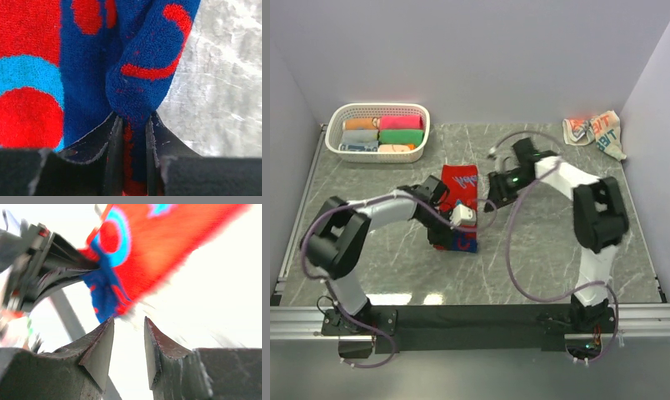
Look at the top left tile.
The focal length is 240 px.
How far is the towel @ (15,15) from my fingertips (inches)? 3 inches
